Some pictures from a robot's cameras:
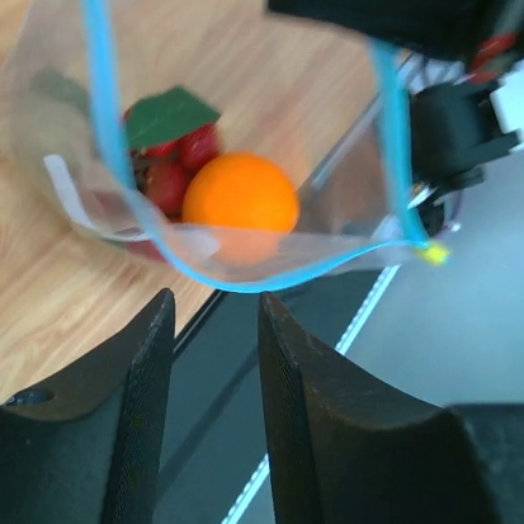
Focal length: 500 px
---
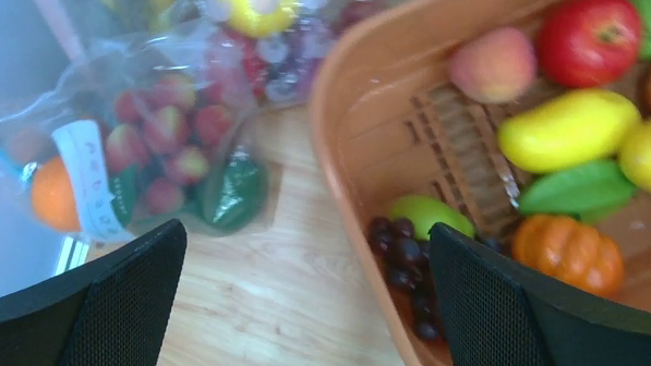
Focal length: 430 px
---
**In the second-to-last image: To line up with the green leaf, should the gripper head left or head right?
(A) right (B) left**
(B)

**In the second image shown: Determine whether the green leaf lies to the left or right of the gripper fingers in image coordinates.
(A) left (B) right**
(B)

